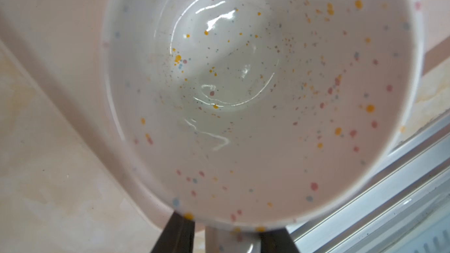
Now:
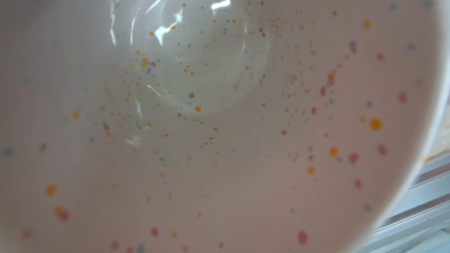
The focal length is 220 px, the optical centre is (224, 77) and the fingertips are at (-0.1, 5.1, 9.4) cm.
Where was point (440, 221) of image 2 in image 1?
[447, 187]
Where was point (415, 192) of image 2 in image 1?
[415, 163]
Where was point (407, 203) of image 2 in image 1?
[410, 176]
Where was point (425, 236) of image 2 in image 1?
[436, 204]
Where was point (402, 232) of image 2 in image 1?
[414, 205]
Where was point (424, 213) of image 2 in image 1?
[429, 182]
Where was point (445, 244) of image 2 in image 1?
out of view
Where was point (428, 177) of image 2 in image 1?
[423, 147]
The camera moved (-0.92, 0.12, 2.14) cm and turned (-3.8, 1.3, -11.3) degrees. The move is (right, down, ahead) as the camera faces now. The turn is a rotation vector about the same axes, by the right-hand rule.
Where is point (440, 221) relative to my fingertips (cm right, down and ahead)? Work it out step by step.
Same point in image 1: (447, 187)
Lens distortion: small
Without the rotation = (447, 187) rotated by (3.8, -1.3, 11.3) degrees = (407, 206)
Shift in x = 407 - 440 = -33 px
Pixels from centre = 407 - 224 = 183 px
Depth = (focal length · move right - pixels from centre · move ahead) / shift = (220 · (-0.92) - 183 · 2.14) / (-33) = (-202.4 - 391.62) / (-33) = -594.02 / (-33) = 18.0 cm
Right of the camera ≈ 17.7 cm
Down from the camera ≈ 11.0 cm
From the fingertips = (right, down, depth) - fingertips = (17.7, 11.0, 18.0) - (-0.1, 5.1, 9.4) = (17.8, 5.9, 8.6) cm
Would closing now pinch that exact spot? no
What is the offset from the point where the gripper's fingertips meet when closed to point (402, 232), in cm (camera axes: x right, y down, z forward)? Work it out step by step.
Same point in image 1: (414, 205)
Lens distortion: small, but non-square pixels can throw off triangulation
Estimated depth ≈ 18.9 cm
Right of the camera ≈ 15.3 cm
Down from the camera ≈ 12.4 cm
From the fingertips = (right, down, depth) - fingertips = (15.3, 12.4, 18.9) - (-0.1, 5.1, 9.4) = (15.4, 7.3, 9.5) cm
Would closing now pinch that exact spot? no
